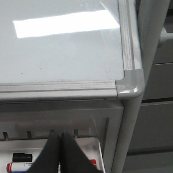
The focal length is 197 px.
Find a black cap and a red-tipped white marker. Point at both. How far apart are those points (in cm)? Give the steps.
Black cap: pixel (22, 157), depth ~ 33.2 cm
Red-tipped white marker: pixel (22, 166), depth ~ 31.9 cm
Difference in the image plane ~ 1.2 cm
Depth difference = 33.2 - 31.9 = 1.3 cm
Distance = sqrt(difference in the image plane**2 + depth difference**2) = sqrt(1.2**2 + 1.3**2) = 1.8 cm
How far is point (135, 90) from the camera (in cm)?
22.2
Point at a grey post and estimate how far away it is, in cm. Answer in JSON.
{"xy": [133, 121], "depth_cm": 30.4}
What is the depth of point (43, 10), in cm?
24.3
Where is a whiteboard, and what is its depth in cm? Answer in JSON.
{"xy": [12, 53], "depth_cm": 23.4}
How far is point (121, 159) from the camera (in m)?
0.36
